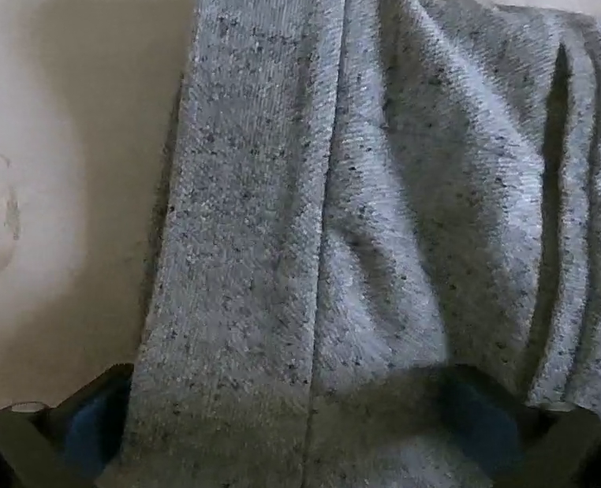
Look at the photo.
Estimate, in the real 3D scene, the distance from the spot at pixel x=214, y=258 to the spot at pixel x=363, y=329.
3.6 cm
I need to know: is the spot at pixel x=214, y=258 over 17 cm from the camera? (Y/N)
N
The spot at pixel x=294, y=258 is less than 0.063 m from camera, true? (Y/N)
N
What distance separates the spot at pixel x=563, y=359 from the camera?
13.5 cm
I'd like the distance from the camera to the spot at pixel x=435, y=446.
13.1 cm
